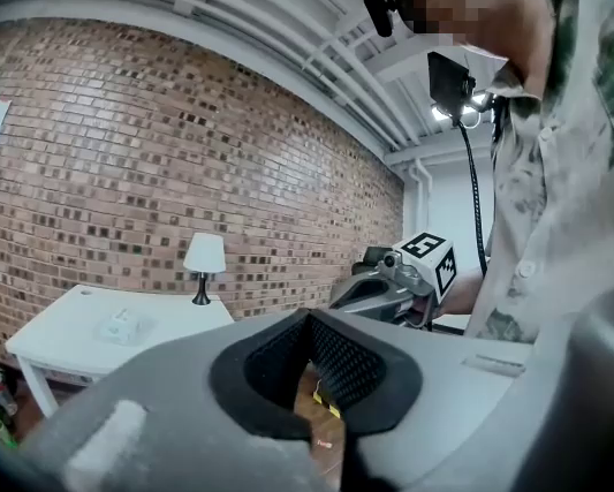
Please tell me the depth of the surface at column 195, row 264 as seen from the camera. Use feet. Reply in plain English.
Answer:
2.4 feet or so.
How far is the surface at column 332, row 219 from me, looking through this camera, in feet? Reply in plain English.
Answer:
It's 5.0 feet away.
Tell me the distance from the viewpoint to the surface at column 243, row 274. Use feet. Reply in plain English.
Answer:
Around 3.5 feet.
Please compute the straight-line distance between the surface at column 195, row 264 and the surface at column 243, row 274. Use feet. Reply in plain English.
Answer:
It's about 1.2 feet.
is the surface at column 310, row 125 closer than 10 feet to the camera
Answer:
Yes.
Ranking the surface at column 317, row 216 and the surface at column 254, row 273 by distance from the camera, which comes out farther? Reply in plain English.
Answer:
The farther one is the surface at column 317, row 216.
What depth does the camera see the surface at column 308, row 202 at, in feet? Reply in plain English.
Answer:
The camera is 4.4 feet from the surface at column 308, row 202.
